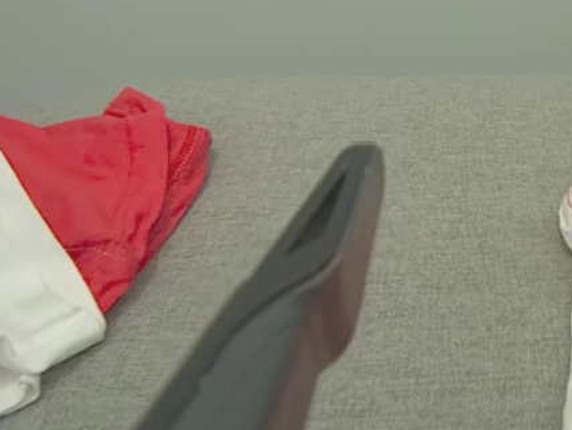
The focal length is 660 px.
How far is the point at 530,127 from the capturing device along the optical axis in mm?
333

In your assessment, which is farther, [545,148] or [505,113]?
[505,113]

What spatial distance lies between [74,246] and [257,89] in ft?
0.544

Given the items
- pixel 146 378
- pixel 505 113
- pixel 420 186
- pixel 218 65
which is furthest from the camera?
pixel 218 65

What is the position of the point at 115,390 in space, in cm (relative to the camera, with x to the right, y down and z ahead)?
(-5.3, 5.6, 24.9)

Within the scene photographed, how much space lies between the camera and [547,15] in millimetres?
641

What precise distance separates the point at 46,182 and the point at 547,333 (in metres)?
0.202

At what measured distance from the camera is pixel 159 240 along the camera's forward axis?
0.300 metres

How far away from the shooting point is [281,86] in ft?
1.350

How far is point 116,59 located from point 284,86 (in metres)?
0.420

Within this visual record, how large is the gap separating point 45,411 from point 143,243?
0.067 metres

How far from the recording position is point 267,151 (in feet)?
1.140

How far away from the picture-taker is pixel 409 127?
1.145 ft

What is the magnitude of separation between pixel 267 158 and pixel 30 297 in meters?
0.119

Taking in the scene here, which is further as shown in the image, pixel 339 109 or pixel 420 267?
pixel 339 109

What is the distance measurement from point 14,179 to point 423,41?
49.7cm

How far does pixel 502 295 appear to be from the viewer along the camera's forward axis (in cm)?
24.1

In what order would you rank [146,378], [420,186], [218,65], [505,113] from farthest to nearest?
[218,65]
[505,113]
[420,186]
[146,378]

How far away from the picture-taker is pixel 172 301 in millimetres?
275

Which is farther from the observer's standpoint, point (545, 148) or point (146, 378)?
point (545, 148)

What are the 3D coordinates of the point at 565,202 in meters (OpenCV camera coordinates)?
(0.112, -0.003, 0.253)

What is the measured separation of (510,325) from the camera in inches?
9.09

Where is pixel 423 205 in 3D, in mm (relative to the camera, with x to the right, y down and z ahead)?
(59, -4, 290)
